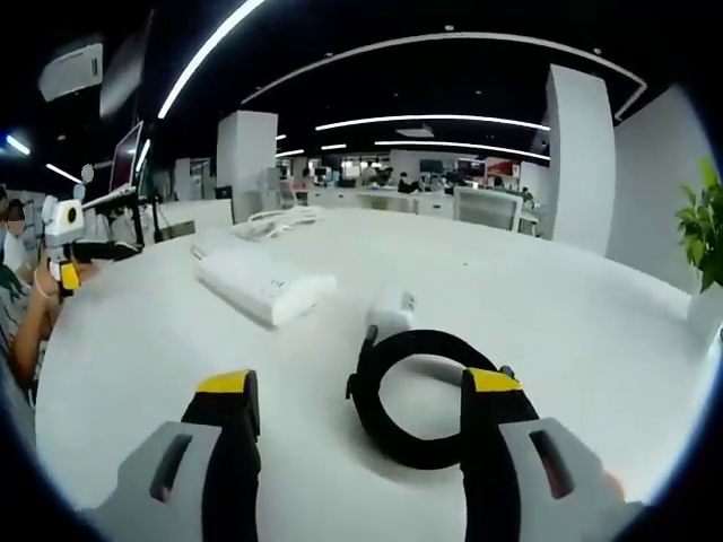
what depth is the charger at (391, 311) at
I need it in m. Round it.
=> 0.17 m
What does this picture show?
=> A gripper with yellow-tipped jaws is held over a white table with a coiled black cable and some white objects on it, in an office.
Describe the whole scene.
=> A wide, fisheye view shows a white table in an open office with a dark ceiling and long strip lights. On the table are a coiled black cable, a small white block-shaped item, a longer white item and some white cables, with a green plant at the right edge. A person's arm and a second gripper device are at the left, and desks and people can be seen in the background.
distance from camera to pixel (399, 269) (m)? Round it.
=> 0.36 m
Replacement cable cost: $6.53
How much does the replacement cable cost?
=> $6.53
